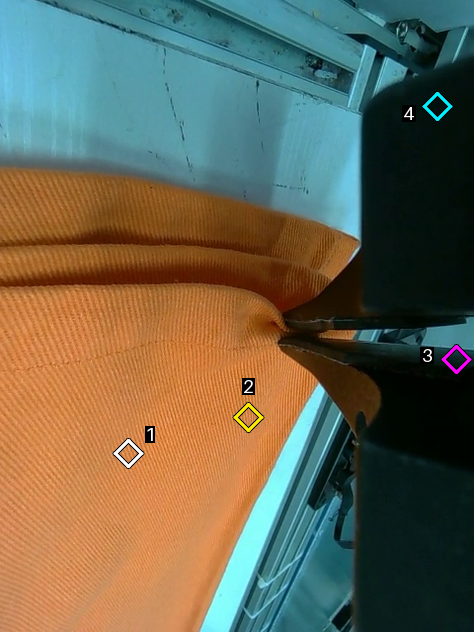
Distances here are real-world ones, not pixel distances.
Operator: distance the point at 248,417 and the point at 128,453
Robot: Roughly 57 mm.
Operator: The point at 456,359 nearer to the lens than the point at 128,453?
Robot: Yes.
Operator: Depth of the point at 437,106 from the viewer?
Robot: Roughly 30 mm.
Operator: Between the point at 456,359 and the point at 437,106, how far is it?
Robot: Roughly 58 mm.
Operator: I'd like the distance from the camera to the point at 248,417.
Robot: Roughly 178 mm.
